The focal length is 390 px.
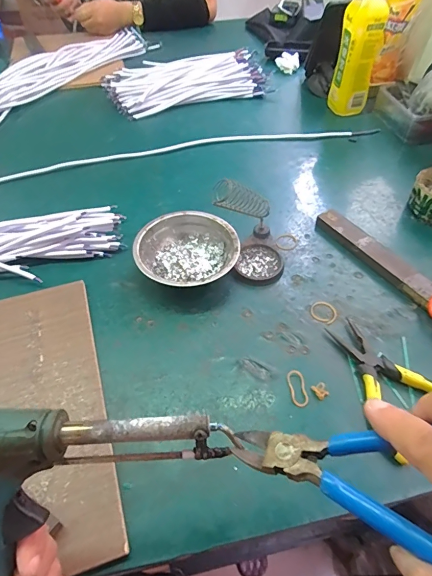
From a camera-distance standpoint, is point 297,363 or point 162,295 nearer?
point 297,363

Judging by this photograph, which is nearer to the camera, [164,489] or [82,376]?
[164,489]

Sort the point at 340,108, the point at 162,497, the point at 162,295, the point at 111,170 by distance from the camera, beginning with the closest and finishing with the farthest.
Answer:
1. the point at 162,497
2. the point at 162,295
3. the point at 111,170
4. the point at 340,108

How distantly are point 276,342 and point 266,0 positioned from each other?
137.7 cm

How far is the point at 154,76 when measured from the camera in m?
0.750

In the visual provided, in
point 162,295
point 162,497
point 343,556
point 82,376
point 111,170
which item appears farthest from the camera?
point 343,556

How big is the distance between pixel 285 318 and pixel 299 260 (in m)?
0.092

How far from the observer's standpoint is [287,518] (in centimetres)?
32.5

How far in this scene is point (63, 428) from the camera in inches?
8.61

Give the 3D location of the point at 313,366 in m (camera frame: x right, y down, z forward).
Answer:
(0.102, 0.082, 0.409)

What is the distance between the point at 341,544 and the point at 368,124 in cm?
85.7

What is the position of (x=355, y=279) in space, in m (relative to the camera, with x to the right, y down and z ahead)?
(0.173, -0.010, 0.484)

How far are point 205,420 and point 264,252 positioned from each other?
324 mm

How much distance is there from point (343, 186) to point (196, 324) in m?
0.331

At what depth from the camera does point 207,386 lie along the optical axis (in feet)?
1.317

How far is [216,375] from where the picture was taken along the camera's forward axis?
1.338ft

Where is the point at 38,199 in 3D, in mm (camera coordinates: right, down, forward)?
(-278, -139, 610)

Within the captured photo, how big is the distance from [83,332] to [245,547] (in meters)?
0.645

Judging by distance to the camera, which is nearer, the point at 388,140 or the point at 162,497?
the point at 162,497

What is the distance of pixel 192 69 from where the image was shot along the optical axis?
760mm

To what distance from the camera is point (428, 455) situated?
0.153 metres

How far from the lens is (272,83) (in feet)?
2.570

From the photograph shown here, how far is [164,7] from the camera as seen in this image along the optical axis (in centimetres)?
98.9
